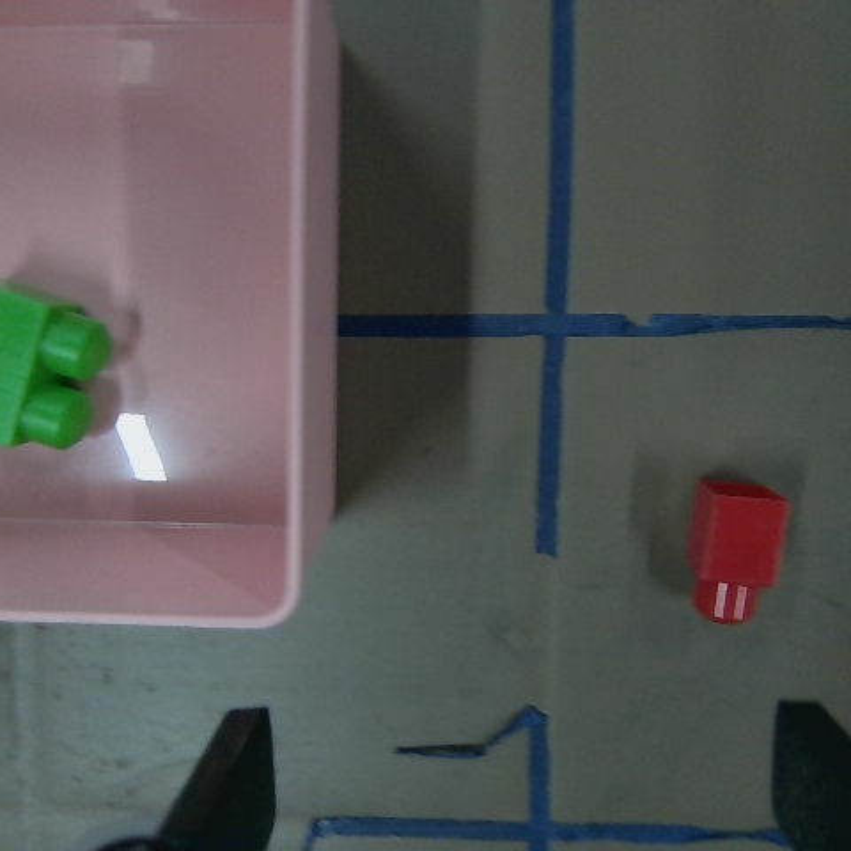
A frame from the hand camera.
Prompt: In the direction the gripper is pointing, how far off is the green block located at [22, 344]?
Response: Approximately 18 cm.

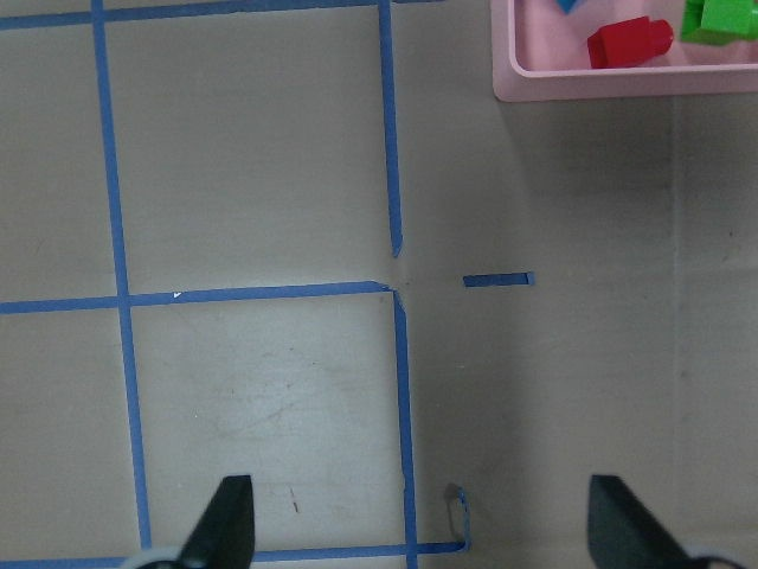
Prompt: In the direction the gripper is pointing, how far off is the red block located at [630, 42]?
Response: Approximately 29 cm.

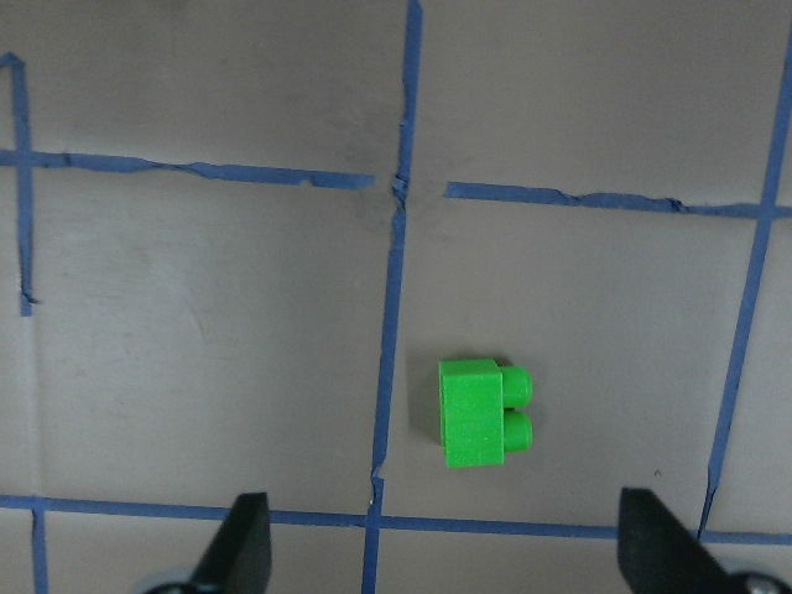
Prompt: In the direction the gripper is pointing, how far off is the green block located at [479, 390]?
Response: Approximately 20 cm.

